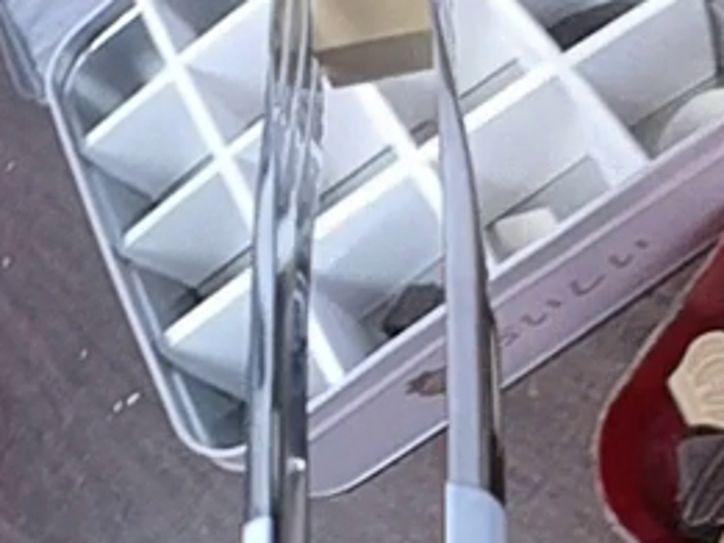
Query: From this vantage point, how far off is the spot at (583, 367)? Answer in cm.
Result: 25.8cm
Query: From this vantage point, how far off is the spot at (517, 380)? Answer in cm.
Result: 26.5cm
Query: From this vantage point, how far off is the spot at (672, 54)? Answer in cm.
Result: 24.8cm
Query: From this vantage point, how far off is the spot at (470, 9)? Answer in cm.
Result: 26.5cm
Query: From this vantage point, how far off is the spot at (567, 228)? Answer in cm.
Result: 21.2cm
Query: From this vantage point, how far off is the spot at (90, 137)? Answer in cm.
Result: 30.4cm
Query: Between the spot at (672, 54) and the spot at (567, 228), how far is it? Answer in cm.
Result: 7.3cm
